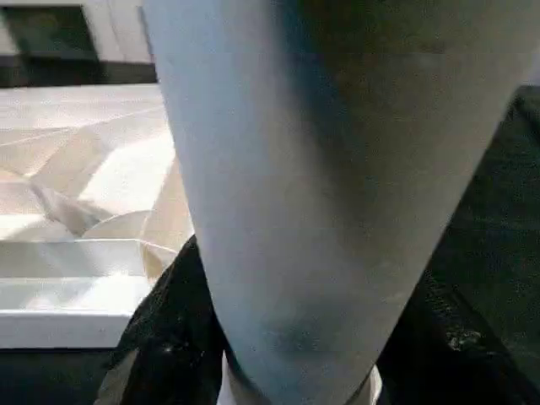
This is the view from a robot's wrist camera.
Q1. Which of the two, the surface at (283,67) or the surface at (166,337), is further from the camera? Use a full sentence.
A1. Between the surface at (283,67) and the surface at (166,337), the more distant from the lens is the surface at (166,337).

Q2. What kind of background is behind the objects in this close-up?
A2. The background is mostly dark, with a bright white faceted object on the left and a pale area at the upper left.

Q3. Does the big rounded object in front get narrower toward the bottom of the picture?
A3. Yes, it tapers toward the bottom of the picture.

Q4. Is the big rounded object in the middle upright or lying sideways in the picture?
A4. Upright in the picture

